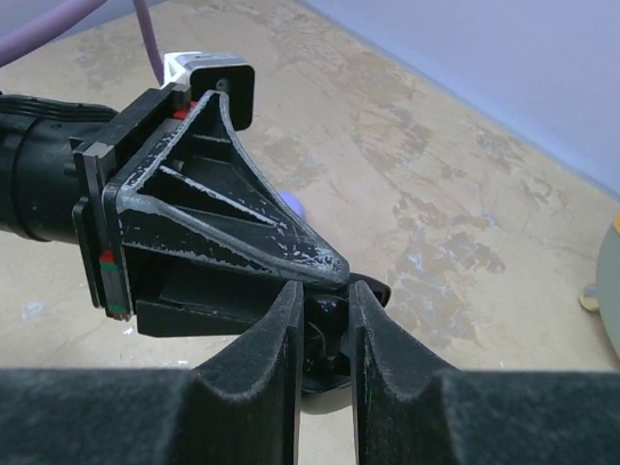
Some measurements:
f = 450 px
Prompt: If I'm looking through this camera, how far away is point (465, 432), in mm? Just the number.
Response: 31

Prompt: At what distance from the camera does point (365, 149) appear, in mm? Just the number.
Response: 518

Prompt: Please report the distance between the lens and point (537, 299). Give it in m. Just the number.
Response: 0.414

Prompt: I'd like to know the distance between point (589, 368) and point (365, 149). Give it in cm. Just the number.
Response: 31.4

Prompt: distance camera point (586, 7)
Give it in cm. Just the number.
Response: 44.6

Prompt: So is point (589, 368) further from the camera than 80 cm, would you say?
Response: no

